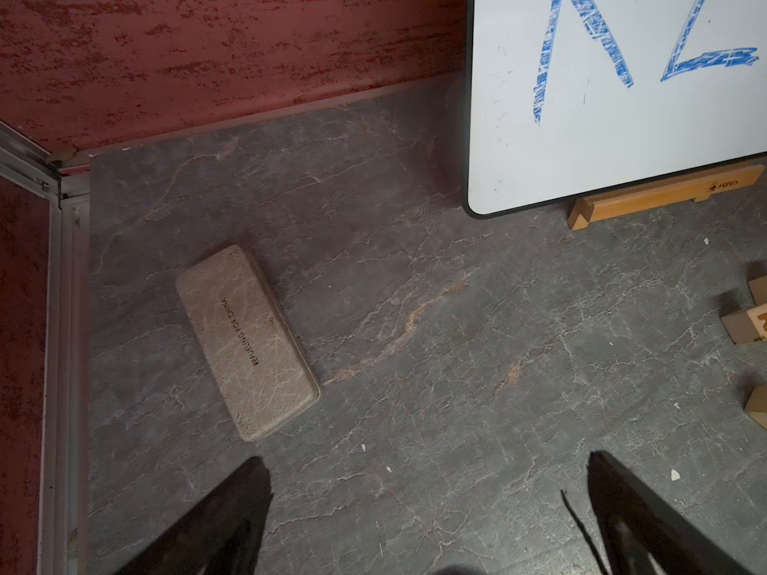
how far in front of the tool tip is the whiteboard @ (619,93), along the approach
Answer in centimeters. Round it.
23 cm

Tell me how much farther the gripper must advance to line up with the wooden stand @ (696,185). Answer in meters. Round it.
0.27 m

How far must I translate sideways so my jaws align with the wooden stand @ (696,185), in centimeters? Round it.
right 27 cm

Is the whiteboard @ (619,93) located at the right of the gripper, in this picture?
yes

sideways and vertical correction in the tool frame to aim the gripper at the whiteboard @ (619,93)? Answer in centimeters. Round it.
right 15 cm, up 10 cm

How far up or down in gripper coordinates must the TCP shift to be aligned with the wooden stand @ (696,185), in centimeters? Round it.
up 3 cm

